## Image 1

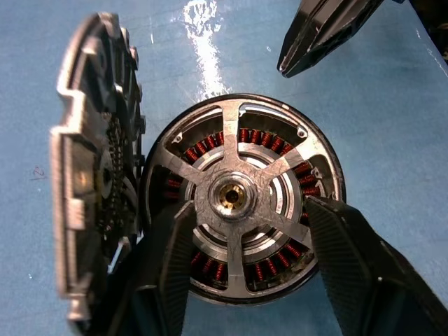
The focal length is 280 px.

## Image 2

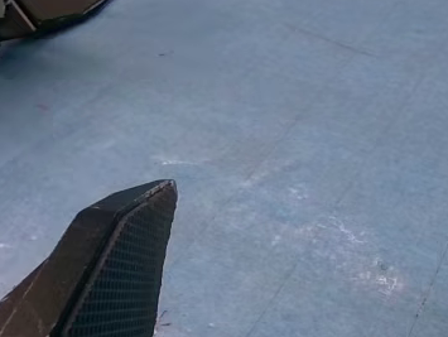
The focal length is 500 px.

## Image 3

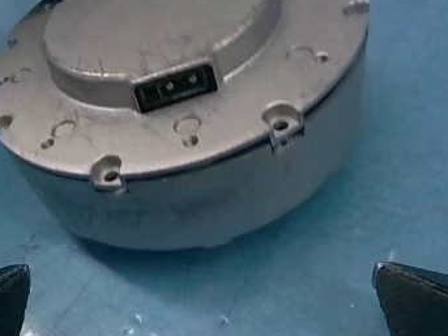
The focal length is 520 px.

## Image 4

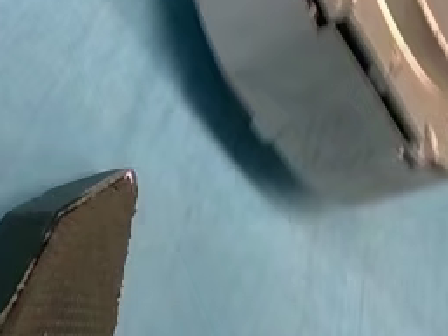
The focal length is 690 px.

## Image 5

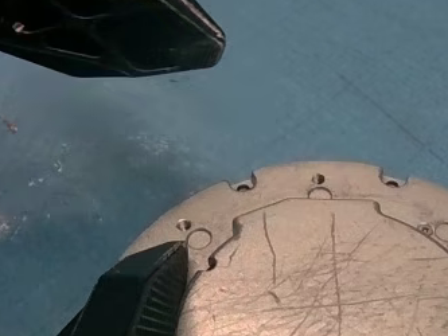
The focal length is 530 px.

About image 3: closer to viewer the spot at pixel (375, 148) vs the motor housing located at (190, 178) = The motor housing located at (190, 178).
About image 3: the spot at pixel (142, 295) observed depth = 13 centimetres.
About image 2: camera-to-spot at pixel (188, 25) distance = 28 centimetres.
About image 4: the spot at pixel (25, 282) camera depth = 7 centimetres.
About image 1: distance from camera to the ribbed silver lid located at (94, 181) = 7 centimetres.
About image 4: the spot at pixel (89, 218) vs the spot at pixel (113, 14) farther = The spot at pixel (113, 14).
